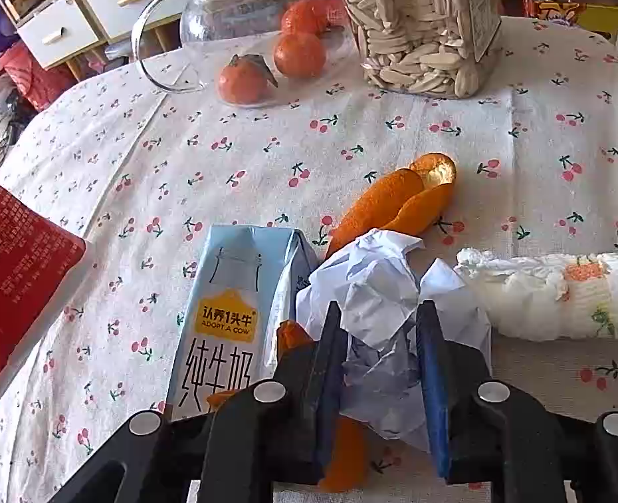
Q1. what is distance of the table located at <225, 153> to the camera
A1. 11.1 inches

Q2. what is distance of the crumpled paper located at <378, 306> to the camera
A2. 4.4 inches

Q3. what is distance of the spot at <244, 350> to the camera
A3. 6.9 inches

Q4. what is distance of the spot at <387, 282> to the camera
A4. 4.5 inches

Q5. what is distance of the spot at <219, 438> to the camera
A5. 2.7 inches

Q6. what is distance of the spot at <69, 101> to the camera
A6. 18.5 inches

